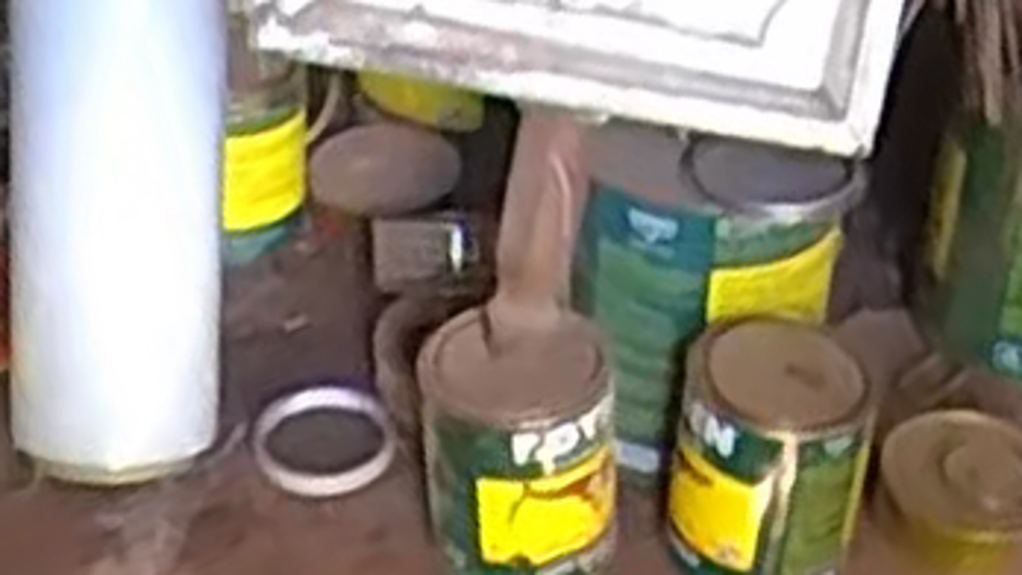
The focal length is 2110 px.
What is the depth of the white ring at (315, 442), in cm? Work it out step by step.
Endpoints: (250, 442), (397, 442)
Physical span ≈ 8.9 cm
Span in the image = 397 − 250 = 147 px
Distance from the camera = focal length × physical span ÷ span in the image = 2110 × 8.9 ÷ 147 = 127.7 cm
